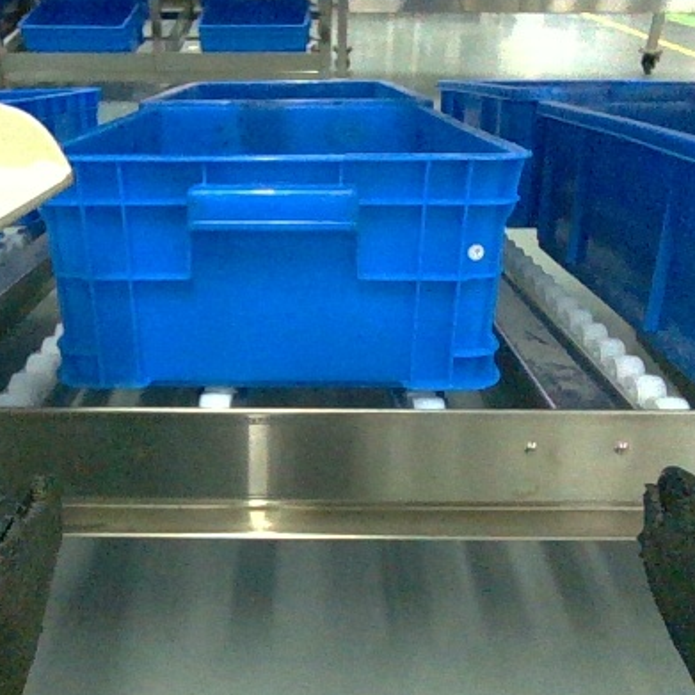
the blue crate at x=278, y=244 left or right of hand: left
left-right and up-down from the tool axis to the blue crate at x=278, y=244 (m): left by 0.02 / down by 0.10
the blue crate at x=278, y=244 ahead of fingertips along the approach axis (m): 0.36
